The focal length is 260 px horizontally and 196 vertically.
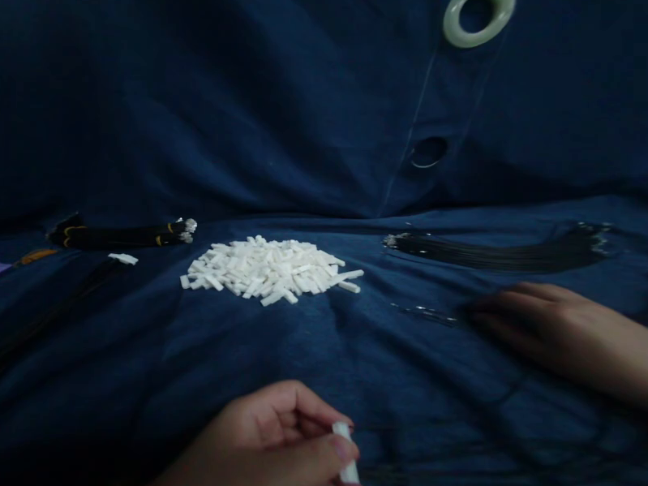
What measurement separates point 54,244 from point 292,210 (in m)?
0.441

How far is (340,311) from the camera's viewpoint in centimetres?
29.0

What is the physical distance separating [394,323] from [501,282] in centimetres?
16.4

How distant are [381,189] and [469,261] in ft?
0.581

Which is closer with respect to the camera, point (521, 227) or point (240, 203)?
point (240, 203)

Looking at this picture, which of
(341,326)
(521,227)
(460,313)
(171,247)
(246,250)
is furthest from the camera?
(521,227)

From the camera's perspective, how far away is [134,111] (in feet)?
0.988

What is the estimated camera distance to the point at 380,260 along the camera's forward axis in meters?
0.390

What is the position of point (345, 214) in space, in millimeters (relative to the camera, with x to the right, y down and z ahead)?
(32, -62, 448)

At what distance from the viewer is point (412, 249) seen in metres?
0.417

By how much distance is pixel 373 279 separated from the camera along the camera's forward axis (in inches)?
13.75

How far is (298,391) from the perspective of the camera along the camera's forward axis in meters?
0.169

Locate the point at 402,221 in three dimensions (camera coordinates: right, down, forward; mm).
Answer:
(120, -46, 464)

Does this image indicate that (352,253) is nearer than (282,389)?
No

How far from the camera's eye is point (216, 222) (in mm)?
437

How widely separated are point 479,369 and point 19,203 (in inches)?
27.11

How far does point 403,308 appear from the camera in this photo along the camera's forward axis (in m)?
0.304

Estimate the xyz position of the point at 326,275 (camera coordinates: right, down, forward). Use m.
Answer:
(0.001, 0.054, 0.333)

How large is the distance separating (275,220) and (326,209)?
0.089 m

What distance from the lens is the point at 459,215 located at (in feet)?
1.684

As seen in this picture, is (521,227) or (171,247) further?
(521,227)

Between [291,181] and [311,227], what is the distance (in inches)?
4.30

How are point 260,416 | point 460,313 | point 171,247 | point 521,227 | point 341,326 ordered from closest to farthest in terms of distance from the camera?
point 260,416, point 341,326, point 460,313, point 171,247, point 521,227
